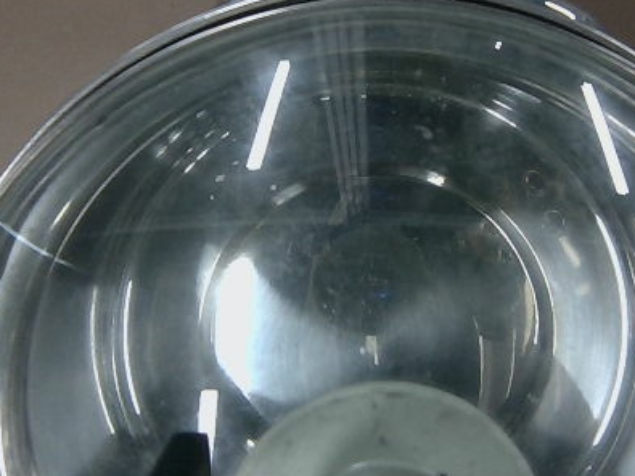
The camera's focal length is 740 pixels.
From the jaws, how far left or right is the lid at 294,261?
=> Left 40 millimeters.
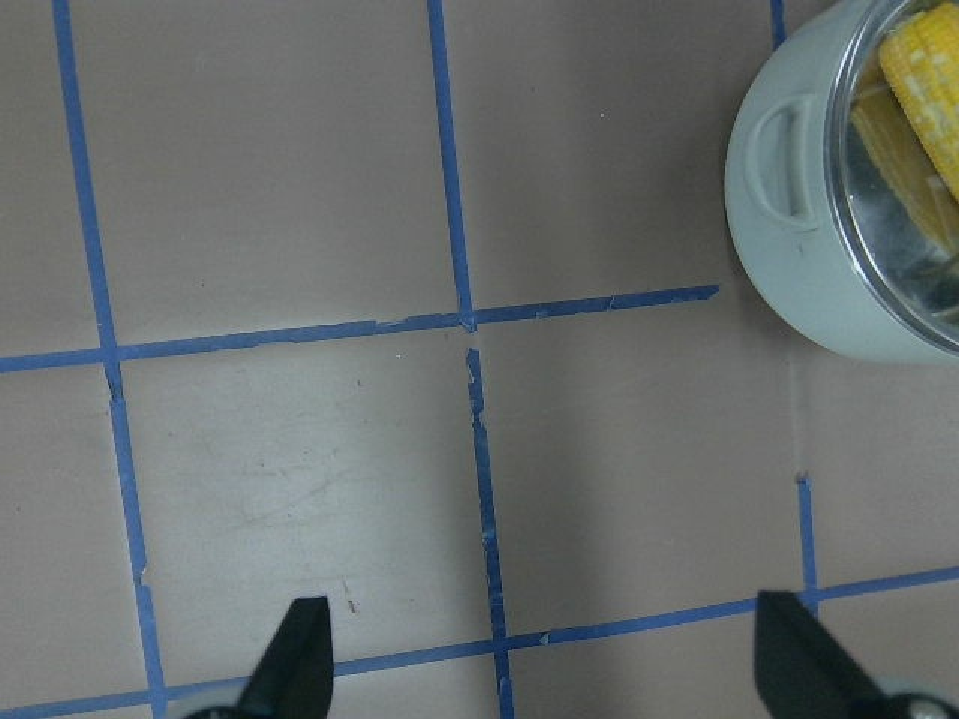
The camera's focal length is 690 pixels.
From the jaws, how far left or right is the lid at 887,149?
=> Right 261 millimeters.
